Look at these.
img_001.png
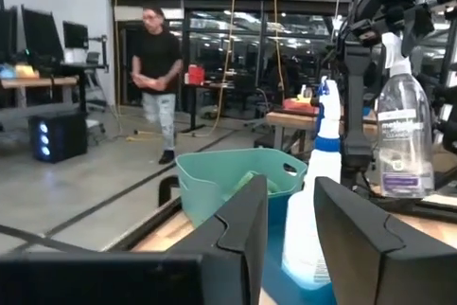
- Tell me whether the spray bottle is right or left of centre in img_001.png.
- Right.
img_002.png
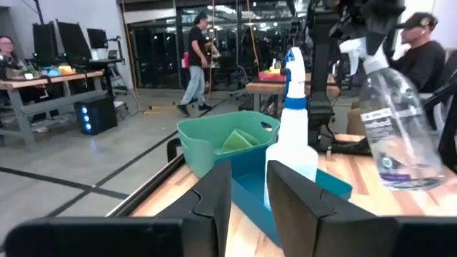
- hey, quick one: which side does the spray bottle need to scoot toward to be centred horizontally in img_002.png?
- Left.
